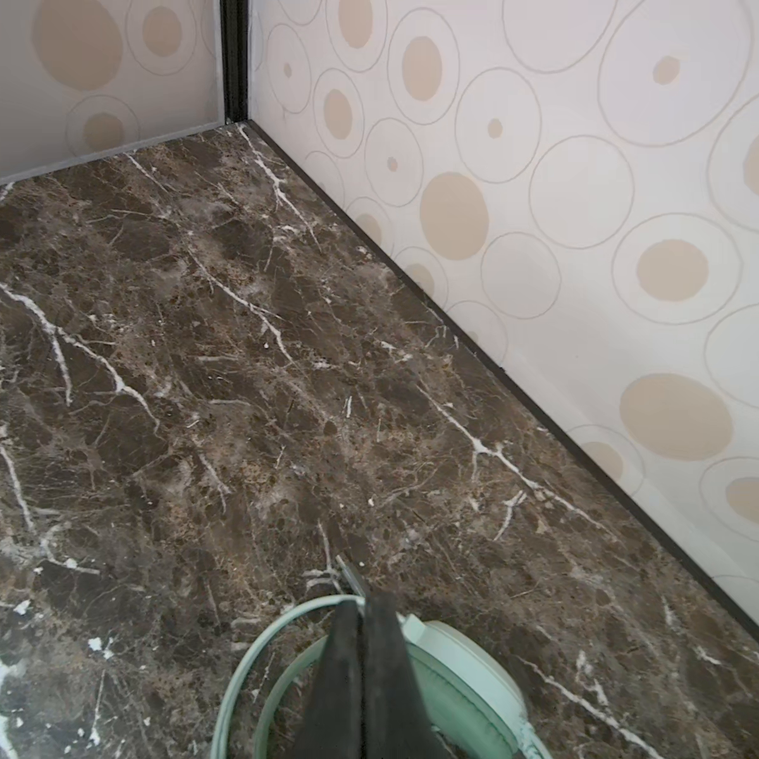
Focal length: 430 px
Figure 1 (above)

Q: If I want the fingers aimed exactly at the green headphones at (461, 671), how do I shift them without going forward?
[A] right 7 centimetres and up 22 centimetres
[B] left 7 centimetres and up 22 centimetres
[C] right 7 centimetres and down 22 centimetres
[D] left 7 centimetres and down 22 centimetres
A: [C]
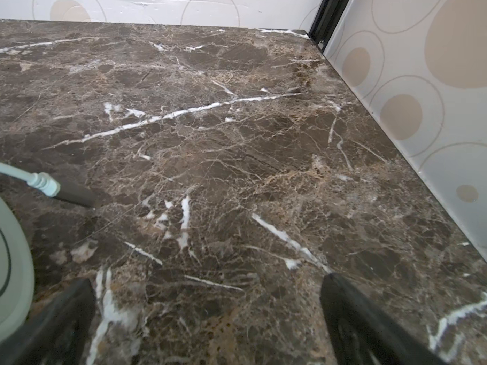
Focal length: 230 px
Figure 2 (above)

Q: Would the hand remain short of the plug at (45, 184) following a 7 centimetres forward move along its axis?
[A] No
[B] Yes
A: [A]
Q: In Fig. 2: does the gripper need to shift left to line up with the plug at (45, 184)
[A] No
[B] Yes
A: [B]
